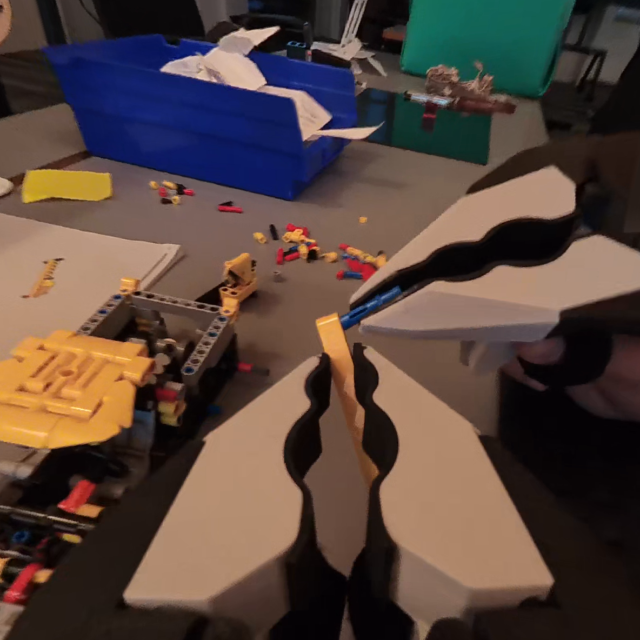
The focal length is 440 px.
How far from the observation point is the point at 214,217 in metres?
0.479

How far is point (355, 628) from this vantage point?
162 millimetres

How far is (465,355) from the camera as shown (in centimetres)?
17.5

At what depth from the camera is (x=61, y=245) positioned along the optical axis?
1.323 ft

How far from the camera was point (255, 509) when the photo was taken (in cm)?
7.4

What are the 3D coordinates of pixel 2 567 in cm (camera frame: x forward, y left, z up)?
(15.5, 11.6, -9.3)

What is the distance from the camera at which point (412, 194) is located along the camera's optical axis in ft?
1.920

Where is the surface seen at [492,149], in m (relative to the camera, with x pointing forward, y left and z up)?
(0.811, -0.310, 0.286)

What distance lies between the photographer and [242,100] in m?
0.482

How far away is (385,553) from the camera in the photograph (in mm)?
68

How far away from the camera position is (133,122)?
54.4 cm

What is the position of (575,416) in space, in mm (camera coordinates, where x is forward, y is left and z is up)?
(250, -158, -61)
